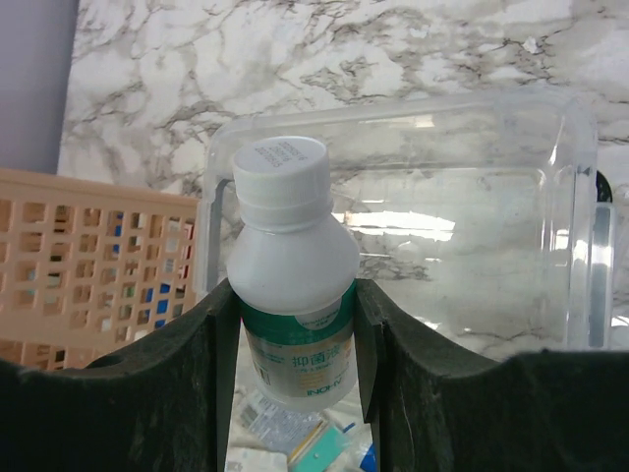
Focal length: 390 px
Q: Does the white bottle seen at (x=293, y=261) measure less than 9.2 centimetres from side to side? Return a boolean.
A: True
